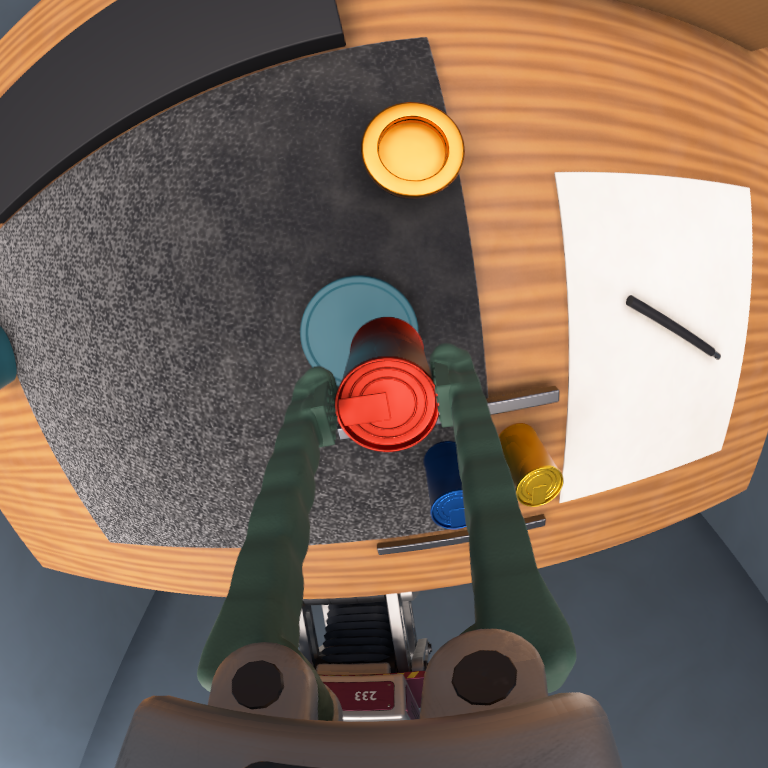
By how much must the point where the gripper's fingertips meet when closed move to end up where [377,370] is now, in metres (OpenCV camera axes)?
(-0.003, -0.005, -0.013)

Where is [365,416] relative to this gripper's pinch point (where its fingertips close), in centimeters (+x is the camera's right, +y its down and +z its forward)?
(-0.9, 1.6, -0.5)

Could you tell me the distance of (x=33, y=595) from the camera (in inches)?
29.95

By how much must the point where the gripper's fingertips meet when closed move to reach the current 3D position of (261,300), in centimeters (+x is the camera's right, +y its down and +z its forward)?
(-11.0, -7.4, 14.0)

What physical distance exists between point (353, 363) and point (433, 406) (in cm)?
4.2

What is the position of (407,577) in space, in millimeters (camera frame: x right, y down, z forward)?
(34, 276, 476)

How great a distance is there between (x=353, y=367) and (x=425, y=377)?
3.2 centimetres

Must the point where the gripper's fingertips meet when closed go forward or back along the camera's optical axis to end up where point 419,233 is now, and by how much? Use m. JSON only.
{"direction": "forward", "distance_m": 0.116}

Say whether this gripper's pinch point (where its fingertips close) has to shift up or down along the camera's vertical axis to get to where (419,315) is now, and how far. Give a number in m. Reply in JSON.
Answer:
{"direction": "up", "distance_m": 0.059}

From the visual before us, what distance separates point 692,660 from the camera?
80.0 cm

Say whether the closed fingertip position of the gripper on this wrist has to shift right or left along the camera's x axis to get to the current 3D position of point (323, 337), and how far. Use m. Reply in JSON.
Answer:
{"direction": "left", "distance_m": 0.053}

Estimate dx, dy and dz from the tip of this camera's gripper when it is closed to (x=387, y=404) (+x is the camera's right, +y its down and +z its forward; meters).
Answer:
(0.001, 0.010, -0.008)

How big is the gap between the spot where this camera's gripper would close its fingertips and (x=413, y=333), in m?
0.06

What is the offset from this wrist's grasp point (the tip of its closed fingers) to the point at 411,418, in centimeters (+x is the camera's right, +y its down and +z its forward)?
(1.3, 1.7, -0.3)

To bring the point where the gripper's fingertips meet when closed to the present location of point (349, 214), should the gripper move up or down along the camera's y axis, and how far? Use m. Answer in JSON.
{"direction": "up", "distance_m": 0.140}

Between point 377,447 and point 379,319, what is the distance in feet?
0.28

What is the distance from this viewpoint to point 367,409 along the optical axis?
16.7 cm

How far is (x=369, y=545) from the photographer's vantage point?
0.45 meters

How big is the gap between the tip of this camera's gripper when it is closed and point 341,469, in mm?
237

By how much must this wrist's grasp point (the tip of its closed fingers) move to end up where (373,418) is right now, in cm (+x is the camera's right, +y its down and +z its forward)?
(-0.5, 1.7, -0.5)
